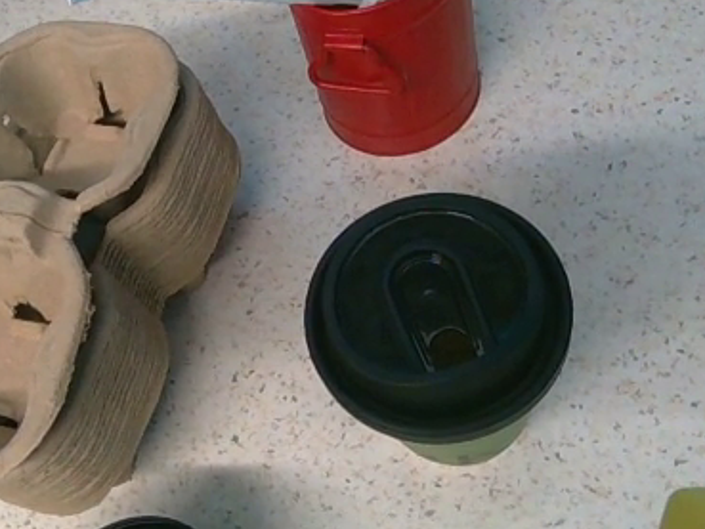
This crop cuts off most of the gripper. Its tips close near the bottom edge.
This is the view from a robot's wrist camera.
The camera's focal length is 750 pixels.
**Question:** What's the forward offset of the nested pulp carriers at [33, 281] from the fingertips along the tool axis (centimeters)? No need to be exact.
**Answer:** 21

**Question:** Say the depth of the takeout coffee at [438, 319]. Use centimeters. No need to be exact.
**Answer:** 24

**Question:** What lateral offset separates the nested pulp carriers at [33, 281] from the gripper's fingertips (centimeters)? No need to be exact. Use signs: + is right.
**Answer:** -10

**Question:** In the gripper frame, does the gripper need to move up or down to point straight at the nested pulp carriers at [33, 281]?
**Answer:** down

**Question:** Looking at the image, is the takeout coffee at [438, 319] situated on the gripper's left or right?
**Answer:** right

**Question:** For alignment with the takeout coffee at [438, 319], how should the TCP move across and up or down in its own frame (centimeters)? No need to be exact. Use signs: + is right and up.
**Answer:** 5, -5

